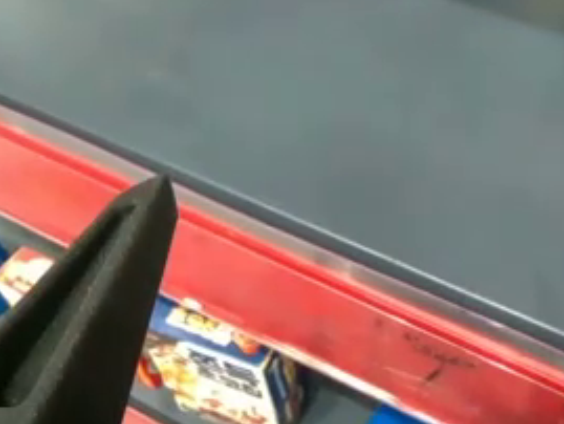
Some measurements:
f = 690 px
How far is the point at (246,387) located from the point at (430,294)?
A: 27.0 inches
B: 12.9 inches
B
does the point at (388,9) exceed 26 inches in distance from the camera
A: No
B: Yes
A
Tell me how far into the scene the point at (430,294) sits, measured from the camera.
A: 39.5 inches
B: 4.4 inches
C: 9.2 inches
D: 19.1 inches
C
